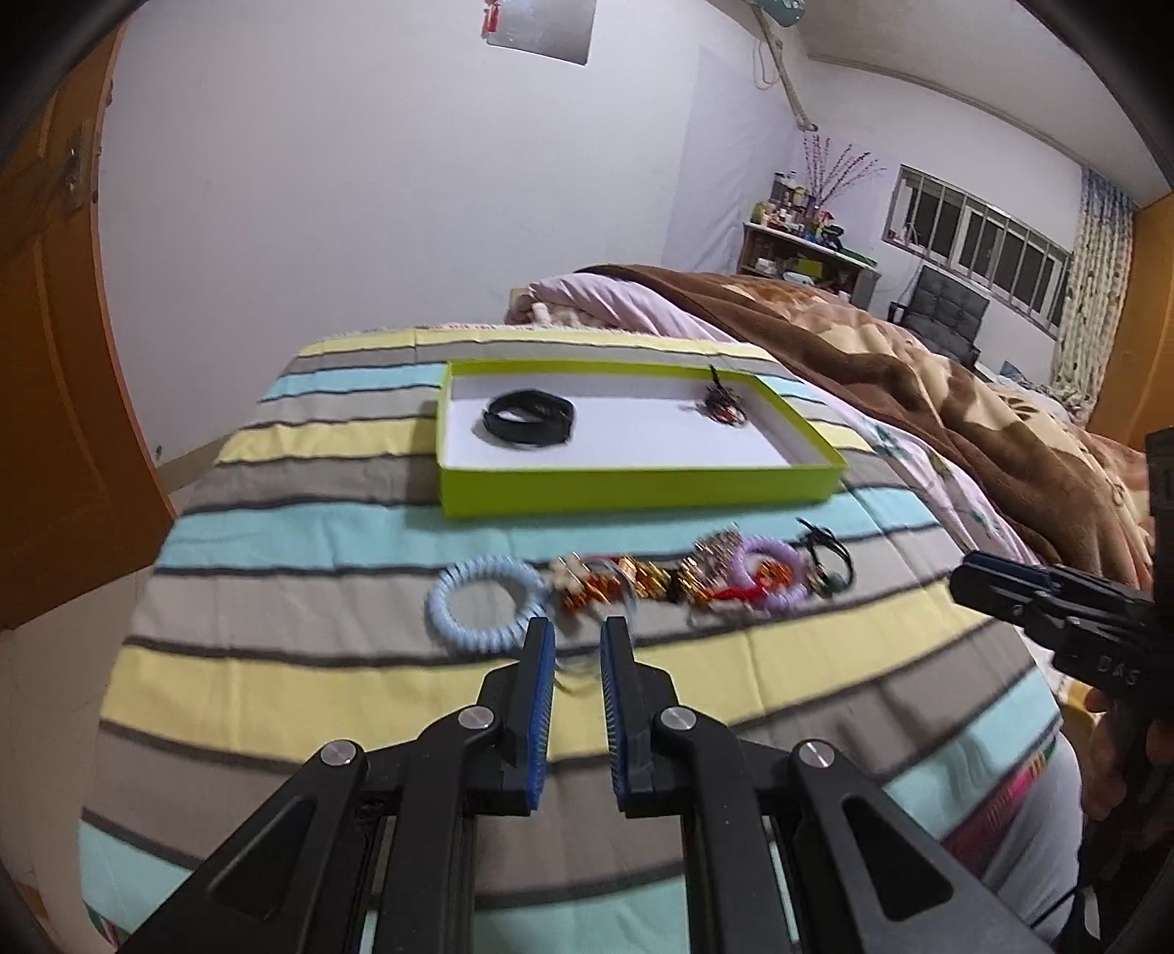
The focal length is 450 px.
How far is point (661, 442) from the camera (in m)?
0.335
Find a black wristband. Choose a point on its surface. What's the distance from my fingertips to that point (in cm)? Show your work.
Where the fingertips would meet: pixel (581, 630), depth ≈ 13.1 cm
Black wristband: pixel (548, 415), depth ≈ 33.1 cm
Forward = object depth − fingertip depth = 33.1 − 13.1 = 20.0 cm
Right of the fingertips ≈ -2.5 cm
Down from the fingertips ≈ -10.7 cm
Distance = √(forward² + right² + down²) = √(20.0² + (-2.5)² + (-10.7)²) = 22.8 cm
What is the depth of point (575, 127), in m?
1.124
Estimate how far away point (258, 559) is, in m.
0.201
